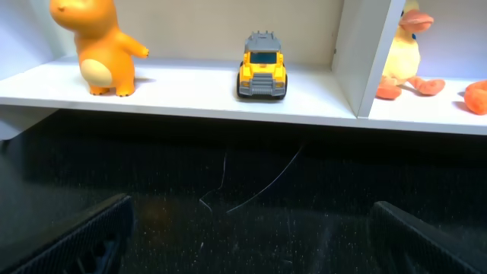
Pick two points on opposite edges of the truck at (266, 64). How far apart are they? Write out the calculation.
Real span ≈ 5.3 cm
Opposite edges: (240, 64), (284, 65)
Span in pixels = √((284 − 240)² + (65 − 64)²) = 44 px
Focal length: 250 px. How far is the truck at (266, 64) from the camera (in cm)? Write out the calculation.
Depth = focal length × real span / span in pixels = 250 × 5.3 / 44 = 30.1 cm
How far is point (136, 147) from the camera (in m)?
0.393
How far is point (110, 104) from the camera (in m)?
0.316
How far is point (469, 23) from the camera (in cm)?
35.7
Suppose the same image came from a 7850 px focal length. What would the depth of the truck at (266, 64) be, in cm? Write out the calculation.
Depth = focal length × real span / span in pixels = 7850 × 5.3 / 44 = 945.6 cm
